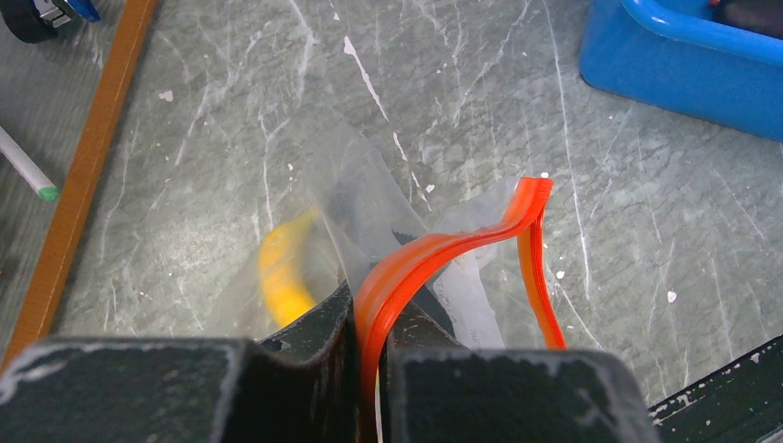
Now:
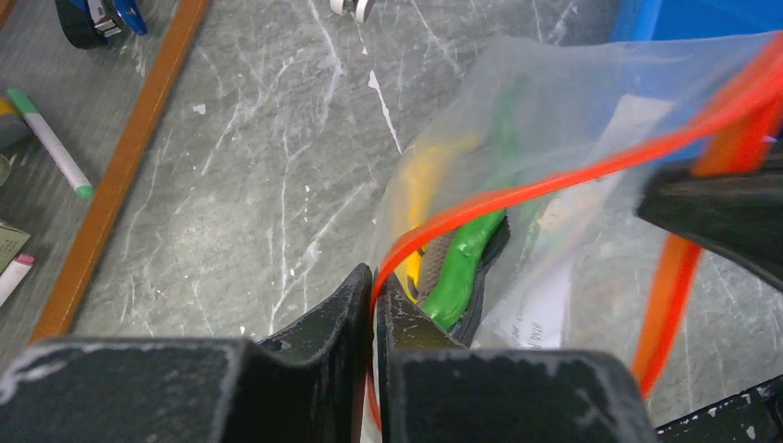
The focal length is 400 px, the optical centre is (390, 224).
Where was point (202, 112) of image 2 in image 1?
[169, 99]
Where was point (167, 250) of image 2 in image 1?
[147, 249]
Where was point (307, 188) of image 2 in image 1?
[291, 167]
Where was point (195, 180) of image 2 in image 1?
[169, 171]
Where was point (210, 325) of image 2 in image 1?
[201, 323]
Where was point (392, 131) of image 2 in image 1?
[375, 97]
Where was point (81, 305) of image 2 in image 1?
[59, 318]
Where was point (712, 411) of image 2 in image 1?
[755, 357]
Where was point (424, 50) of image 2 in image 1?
[399, 9]
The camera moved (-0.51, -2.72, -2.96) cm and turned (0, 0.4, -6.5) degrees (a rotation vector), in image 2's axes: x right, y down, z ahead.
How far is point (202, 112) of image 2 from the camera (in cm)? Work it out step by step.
Same point in image 1: (169, 99)
Lens distortion: small
Without the rotation = (169, 99) rotated by (0, -0.4, 6.5) degrees = (181, 74)
Disparity in y = 74 - 112 = -38 px
Pixels from centre = 74 - 224 = -150 px
Depth = (focal length · move down - pixels from centre · move ahead) / disparity = (400 · (-2.72) - (-150) · (-2.96)) / (-38) = (-1088 - 444) / (-38) = -1532 / (-38) = 40.3 cm
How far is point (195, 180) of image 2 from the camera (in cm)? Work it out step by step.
Same point in image 1: (169, 171)
Lens distortion: small
Without the rotation = (169, 171) rotated by (0, -0.4, 6.5) degrees = (173, 146)
Disparity in y = 146 - 180 = -34 px
Pixels from centre = 146 - 224 = -78 px
Depth = (focal length · move down - pixels from centre · move ahead) / disparity = (400 · (-2.72) - (-78) · (-2.96)) / (-34) = (-1088 - 230.88) / (-34) = -1318.88 / (-34) = 38.8 cm
